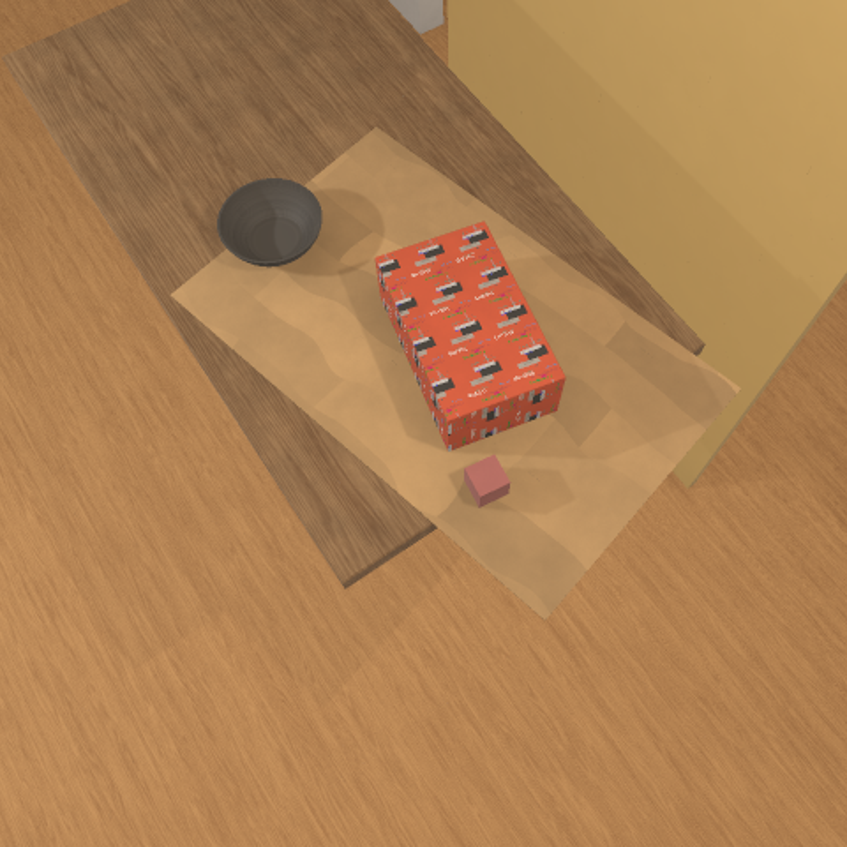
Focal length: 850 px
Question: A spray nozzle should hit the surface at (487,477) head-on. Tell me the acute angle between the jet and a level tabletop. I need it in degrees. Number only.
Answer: 90

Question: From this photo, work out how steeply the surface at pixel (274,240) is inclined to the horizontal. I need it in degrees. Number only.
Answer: 0

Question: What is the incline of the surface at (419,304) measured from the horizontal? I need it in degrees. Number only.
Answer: 0

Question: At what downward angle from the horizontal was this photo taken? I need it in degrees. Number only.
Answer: 66

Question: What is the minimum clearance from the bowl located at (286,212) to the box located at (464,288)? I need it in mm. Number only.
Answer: 96

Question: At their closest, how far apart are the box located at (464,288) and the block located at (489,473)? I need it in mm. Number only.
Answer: 35

